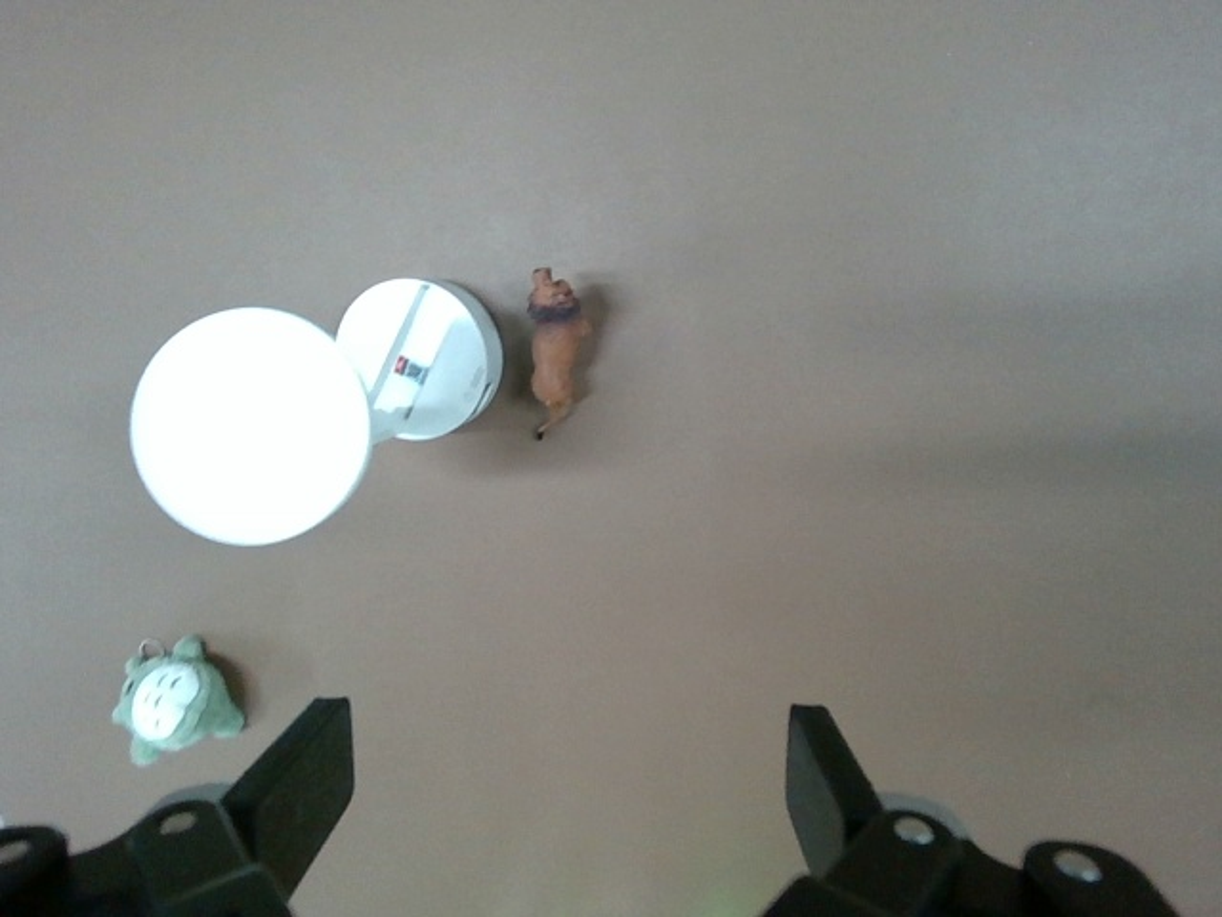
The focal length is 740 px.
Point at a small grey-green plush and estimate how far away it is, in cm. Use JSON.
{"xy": [176, 700], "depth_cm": 62.7}
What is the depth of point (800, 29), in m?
0.478
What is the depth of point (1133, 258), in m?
0.479
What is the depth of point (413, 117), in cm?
53.0
